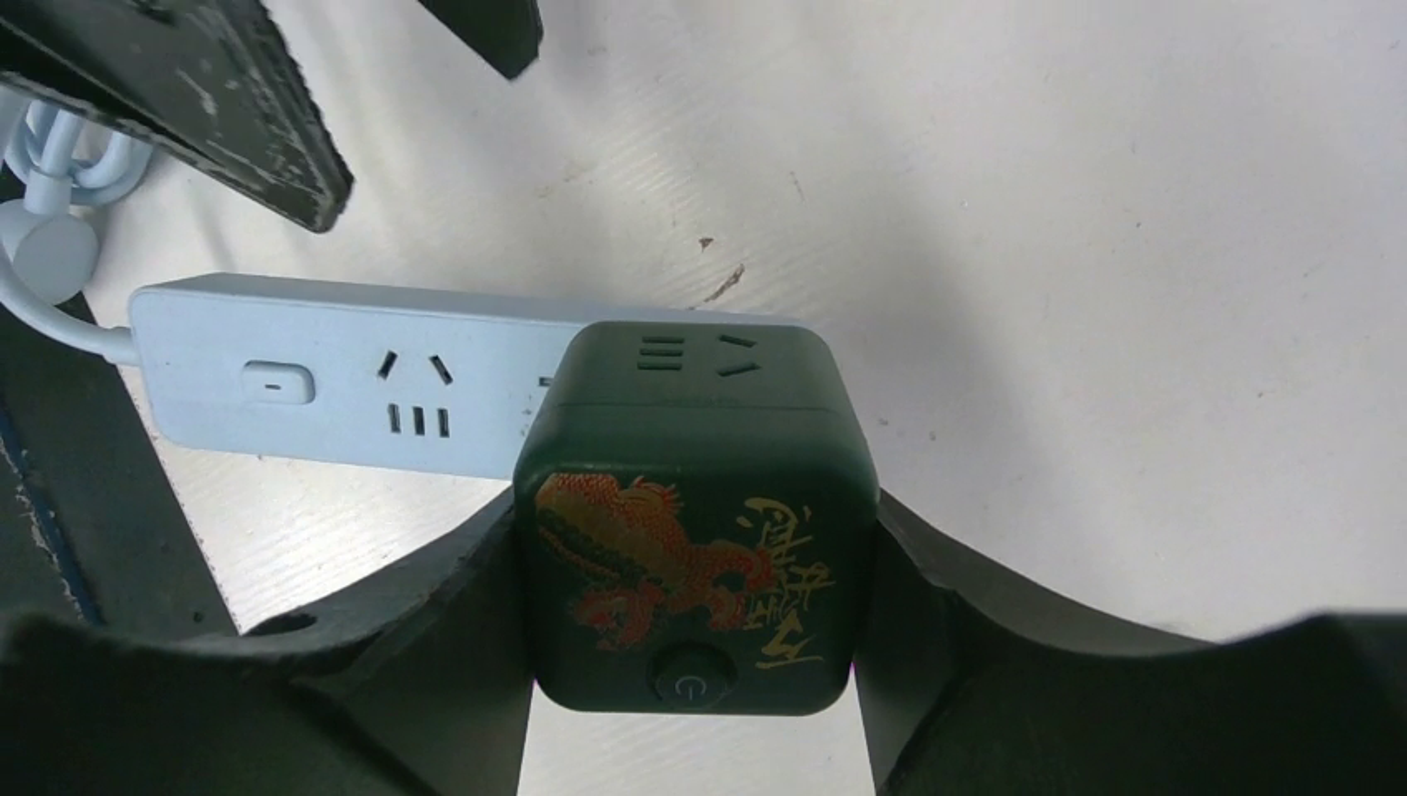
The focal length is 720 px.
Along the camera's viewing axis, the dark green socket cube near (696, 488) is 4.0in out.
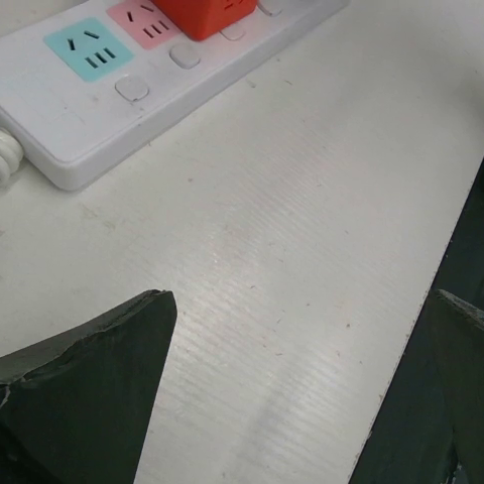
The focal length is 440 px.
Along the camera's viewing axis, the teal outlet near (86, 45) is 9.9in out.
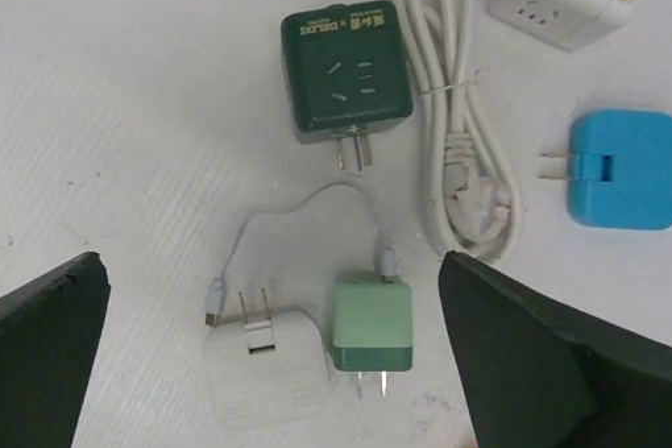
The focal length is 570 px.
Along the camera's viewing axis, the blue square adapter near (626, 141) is 11.9in out.
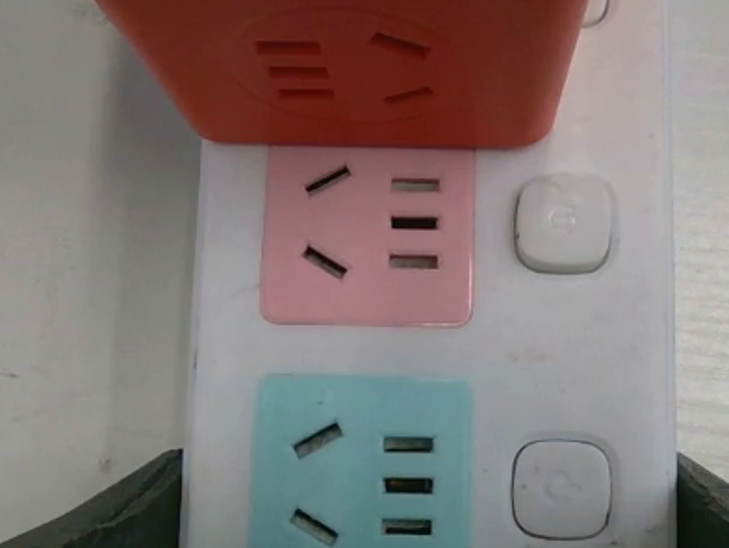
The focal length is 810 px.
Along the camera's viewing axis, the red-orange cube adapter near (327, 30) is 3.9in out.
